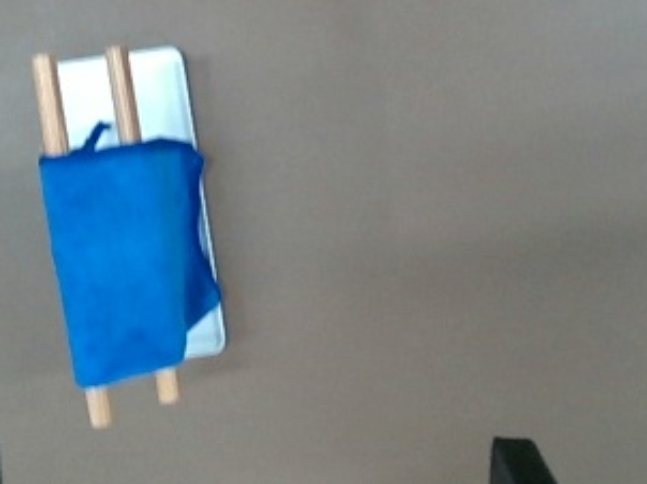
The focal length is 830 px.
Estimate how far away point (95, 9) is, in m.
0.641
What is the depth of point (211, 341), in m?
0.650
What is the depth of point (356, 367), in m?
0.665
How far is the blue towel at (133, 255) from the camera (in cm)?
54.5
